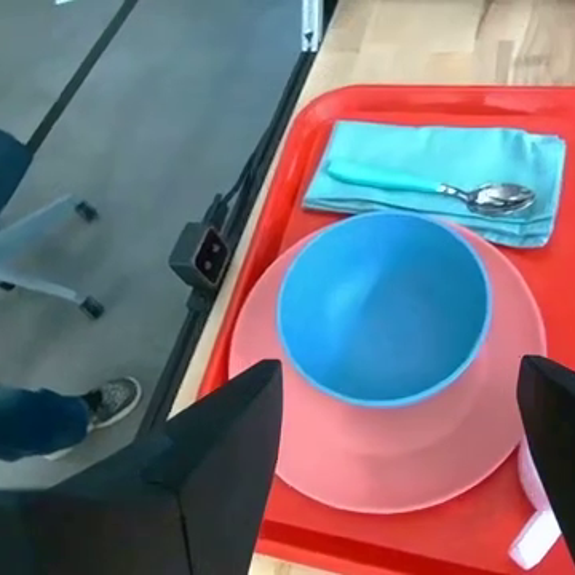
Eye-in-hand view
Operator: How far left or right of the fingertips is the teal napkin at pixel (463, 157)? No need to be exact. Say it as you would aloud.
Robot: Right ninety-seven millimetres.
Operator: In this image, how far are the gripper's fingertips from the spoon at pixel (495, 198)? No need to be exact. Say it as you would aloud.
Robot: Three hundred ninety-one millimetres.
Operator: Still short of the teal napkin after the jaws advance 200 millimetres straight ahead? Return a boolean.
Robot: True
